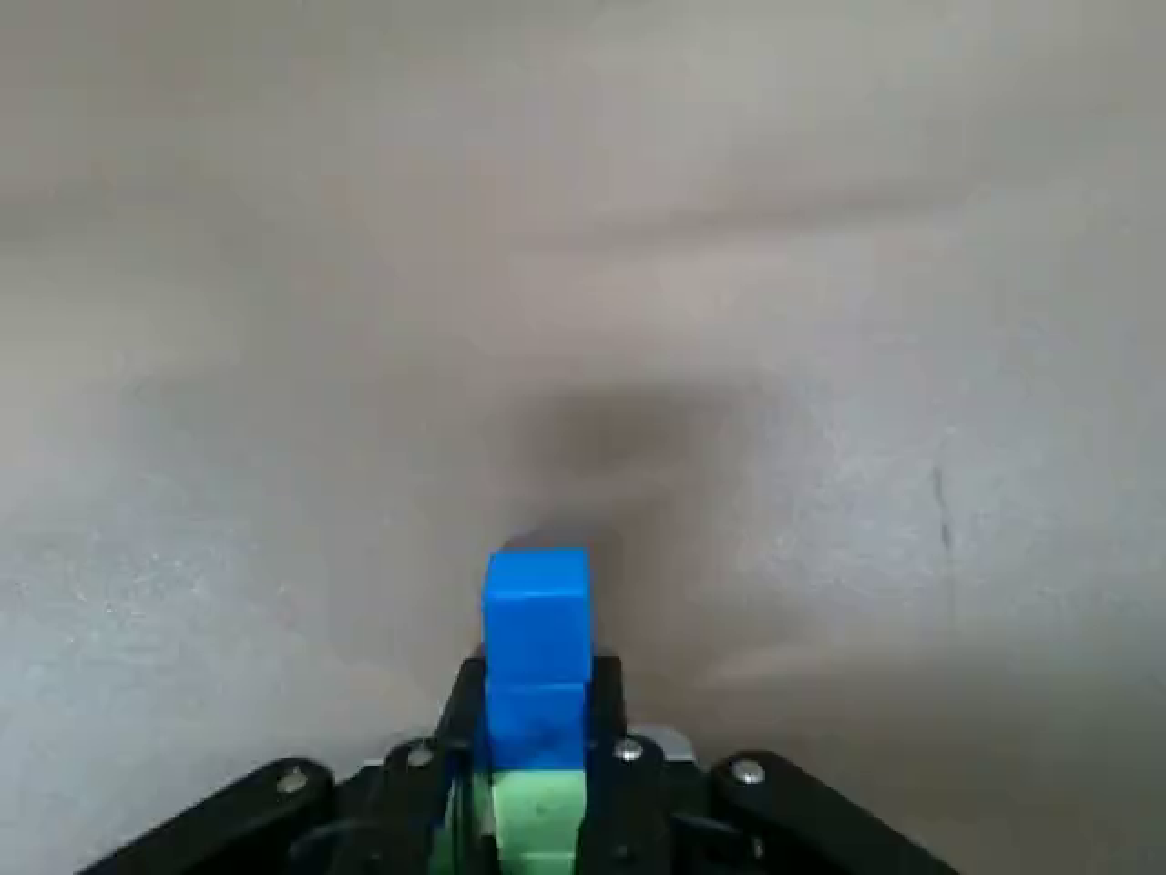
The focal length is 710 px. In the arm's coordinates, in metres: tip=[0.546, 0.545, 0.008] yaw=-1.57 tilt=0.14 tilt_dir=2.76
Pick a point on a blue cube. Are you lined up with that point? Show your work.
Blue cube: at (536, 593)
Where the gripper would land: (546, 687)
Gap right in the picture ≈ 0.001 m
Gap up in the picture ≈ 0.032 m
Picture right, in the arm's axes = (cos(yaw), sin(yaw)) = (cos(-1.57), sin(-1.57)) = (0.001, -1.000)
Picture up, in the arm's axes = (-sin(yaw), cos(yaw)) = (1.000, 0.001)
Move = gap right × picture right + gap up × picture up = 0.001 × (0.001, -1.000) + 0.032 × (1.000, 0.001) = (0.032, -0.001) m
Goal = tip + move = (0.546, 0.545) + (0.032, -0.001) = (0.578, 0.544) m
Distance to move = √(0.032² + (-0.001)²) = 0.032 m
Lined up (within 0.02 m)? 0.032 ≥ 0.02, so no
